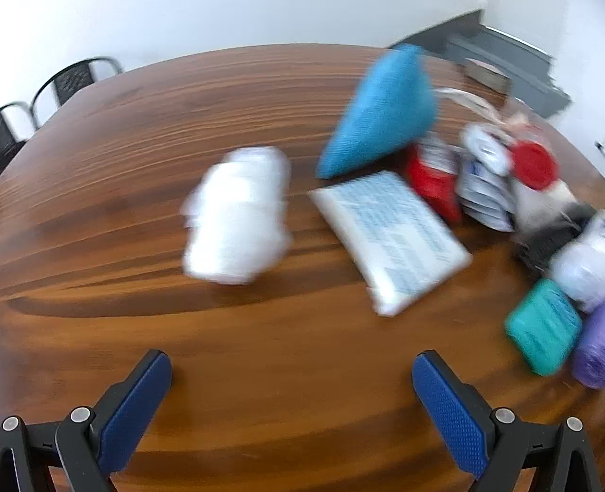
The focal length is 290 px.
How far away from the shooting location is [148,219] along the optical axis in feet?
0.491

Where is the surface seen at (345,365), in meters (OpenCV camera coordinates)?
(0.017, 0.044, 0.103)

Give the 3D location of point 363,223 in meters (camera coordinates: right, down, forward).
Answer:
(0.027, -0.010, 0.126)

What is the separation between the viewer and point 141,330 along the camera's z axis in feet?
0.351

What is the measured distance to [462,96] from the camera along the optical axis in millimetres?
186

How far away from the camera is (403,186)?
0.146 m

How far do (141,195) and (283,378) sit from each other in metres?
0.142

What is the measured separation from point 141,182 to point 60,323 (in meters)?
0.107

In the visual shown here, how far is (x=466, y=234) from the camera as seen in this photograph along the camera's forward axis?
0.149 metres

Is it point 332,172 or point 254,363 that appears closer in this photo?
point 254,363

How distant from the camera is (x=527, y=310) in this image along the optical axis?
10.6cm

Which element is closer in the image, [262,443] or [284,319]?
[262,443]

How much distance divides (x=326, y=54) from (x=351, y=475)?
0.513m

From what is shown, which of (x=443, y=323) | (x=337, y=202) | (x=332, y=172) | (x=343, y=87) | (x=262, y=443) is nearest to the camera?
(x=262, y=443)

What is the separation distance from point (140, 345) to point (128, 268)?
4.4 cm

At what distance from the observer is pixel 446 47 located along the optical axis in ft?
4.822

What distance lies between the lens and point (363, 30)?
1396 millimetres

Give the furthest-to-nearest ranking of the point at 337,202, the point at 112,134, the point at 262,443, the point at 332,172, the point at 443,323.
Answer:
1. the point at 112,134
2. the point at 332,172
3. the point at 337,202
4. the point at 443,323
5. the point at 262,443

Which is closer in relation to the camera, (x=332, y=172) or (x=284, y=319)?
(x=284, y=319)

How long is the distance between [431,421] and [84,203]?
23.6 cm

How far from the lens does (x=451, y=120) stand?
0.254m

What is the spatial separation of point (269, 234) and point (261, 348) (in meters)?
0.044

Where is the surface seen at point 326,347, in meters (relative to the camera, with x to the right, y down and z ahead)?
(0.009, 0.038, 0.107)
